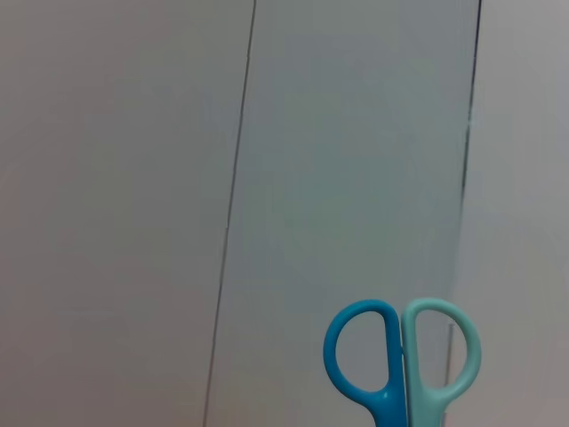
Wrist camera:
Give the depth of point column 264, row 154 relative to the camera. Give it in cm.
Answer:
41.8 cm
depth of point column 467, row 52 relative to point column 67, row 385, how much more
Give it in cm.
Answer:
40.0 cm
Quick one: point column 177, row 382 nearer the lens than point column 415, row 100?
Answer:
yes
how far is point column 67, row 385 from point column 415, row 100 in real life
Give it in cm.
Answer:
46.1 cm
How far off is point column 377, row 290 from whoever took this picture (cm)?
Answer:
55.7 cm
